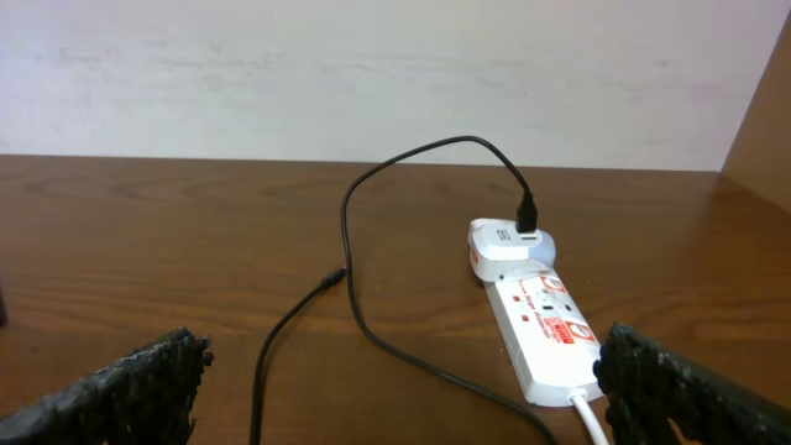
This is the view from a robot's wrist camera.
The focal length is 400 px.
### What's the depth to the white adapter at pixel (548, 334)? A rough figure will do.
Approx. 29 cm.

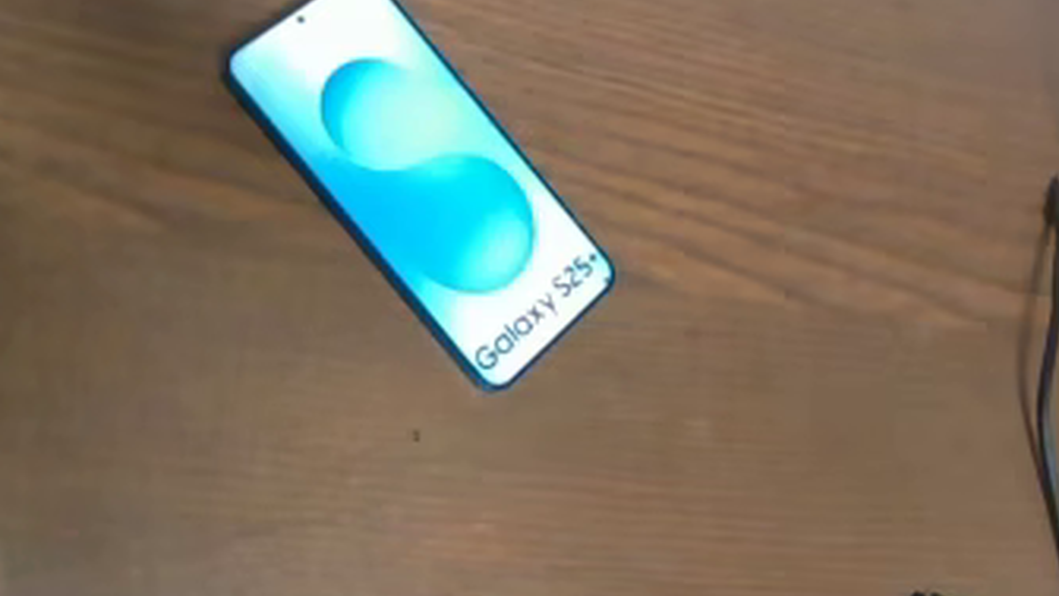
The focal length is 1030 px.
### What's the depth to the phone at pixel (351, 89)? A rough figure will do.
Approx. 38 cm.

